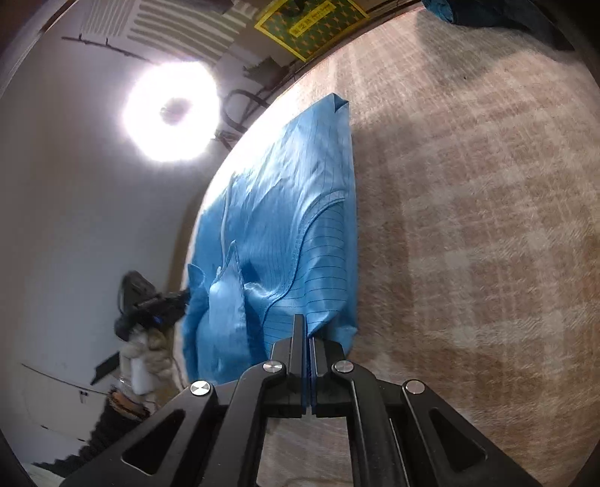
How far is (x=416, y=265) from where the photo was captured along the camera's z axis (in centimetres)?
12.4

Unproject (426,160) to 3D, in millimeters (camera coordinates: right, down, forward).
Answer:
(88, -69, 132)

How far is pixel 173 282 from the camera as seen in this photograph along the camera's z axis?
2.233m

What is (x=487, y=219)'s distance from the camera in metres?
0.095

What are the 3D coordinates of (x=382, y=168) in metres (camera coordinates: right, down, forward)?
(0.064, -0.071, 0.161)

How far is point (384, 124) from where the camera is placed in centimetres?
16.8

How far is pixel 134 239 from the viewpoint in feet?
7.102

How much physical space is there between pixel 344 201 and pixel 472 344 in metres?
0.108

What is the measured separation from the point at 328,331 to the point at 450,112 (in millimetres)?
177

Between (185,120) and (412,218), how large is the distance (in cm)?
72.4

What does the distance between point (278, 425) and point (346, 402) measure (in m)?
0.148

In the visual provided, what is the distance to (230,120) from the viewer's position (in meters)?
0.940

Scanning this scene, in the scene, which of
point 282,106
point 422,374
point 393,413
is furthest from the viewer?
point 282,106

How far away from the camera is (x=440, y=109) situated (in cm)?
12.6

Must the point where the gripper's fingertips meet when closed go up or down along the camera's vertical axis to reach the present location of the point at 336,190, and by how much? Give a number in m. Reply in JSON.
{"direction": "up", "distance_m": 0.077}

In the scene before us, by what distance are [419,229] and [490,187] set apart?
0.054 meters

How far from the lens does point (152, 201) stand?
89.48 inches

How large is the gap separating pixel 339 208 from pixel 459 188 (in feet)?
0.255

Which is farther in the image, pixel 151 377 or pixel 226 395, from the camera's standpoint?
pixel 151 377

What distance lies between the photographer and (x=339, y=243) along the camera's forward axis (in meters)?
0.123

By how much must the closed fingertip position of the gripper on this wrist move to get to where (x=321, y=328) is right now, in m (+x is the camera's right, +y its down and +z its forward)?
(0.009, -0.005, -0.025)

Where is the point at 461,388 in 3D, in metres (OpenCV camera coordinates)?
(0.083, 0.066, 0.083)

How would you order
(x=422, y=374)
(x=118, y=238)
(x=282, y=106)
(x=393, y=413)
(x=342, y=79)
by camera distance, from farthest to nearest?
(x=118, y=238) → (x=282, y=106) → (x=342, y=79) → (x=422, y=374) → (x=393, y=413)

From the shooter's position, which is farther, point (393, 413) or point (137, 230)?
point (137, 230)

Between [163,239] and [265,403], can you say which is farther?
[163,239]

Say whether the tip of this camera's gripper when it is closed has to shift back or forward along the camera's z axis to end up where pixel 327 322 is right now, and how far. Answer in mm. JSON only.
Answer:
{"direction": "back", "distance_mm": 25}

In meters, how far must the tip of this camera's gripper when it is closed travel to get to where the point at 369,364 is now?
0.052
